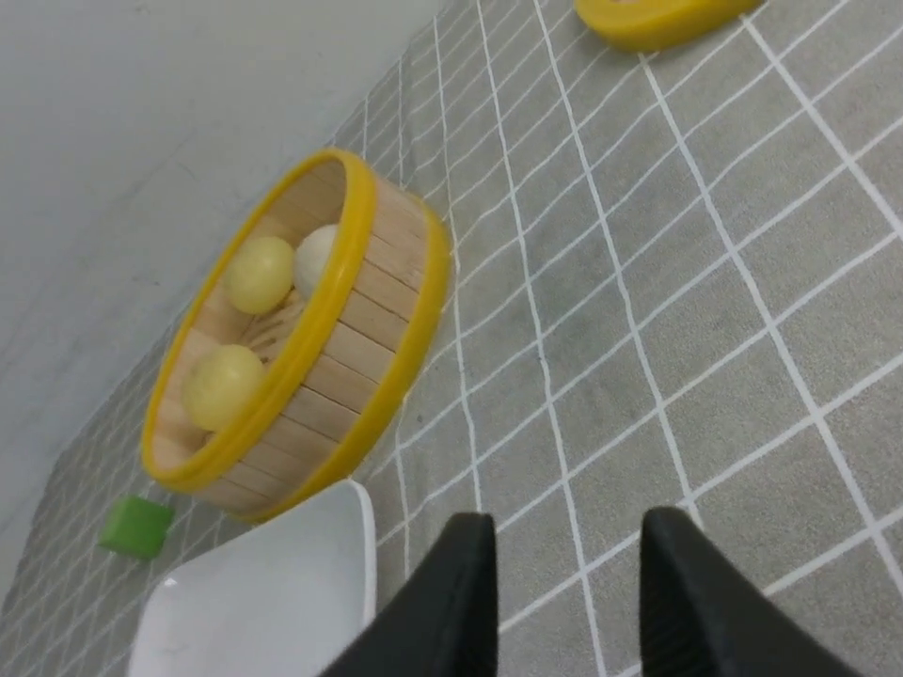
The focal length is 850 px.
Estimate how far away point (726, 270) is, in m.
0.313
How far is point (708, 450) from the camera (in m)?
0.280
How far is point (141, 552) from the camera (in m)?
0.614
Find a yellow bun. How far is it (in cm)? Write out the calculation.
Location: (225, 374)
Edge pixels: (188, 416), (252, 352)
Span in the image = √((252 - 188)² + (416 - 352)²) = 91 px
Actual span ≈ 5.4 cm
Distance = focal length · actual span / span in the image = 850 · 5.4 / 91 = 50.4 cm
